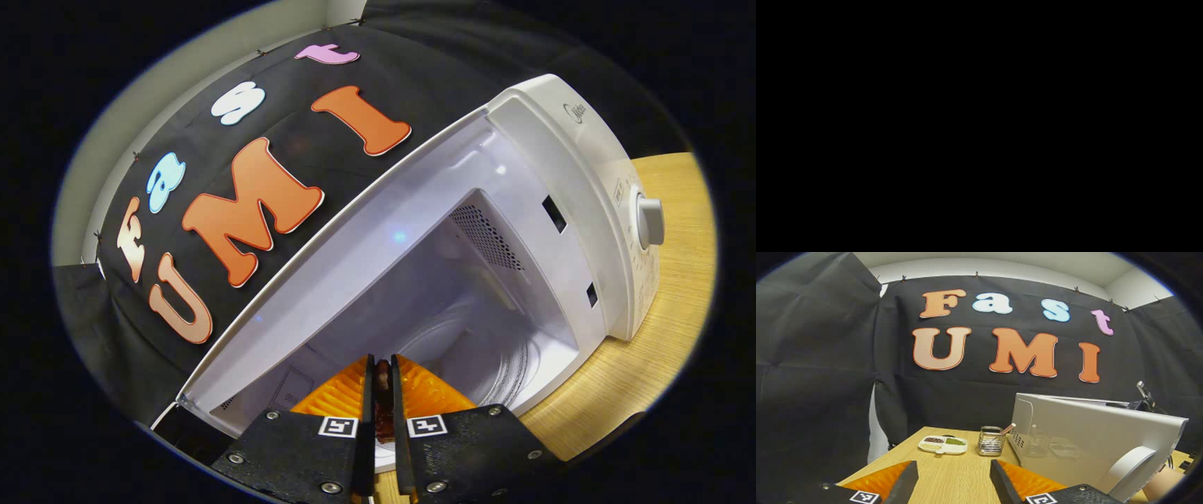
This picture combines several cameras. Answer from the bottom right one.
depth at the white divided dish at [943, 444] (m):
0.561
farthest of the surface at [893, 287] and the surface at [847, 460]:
surface at [893, 287]
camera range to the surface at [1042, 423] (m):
0.383
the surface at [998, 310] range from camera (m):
0.953
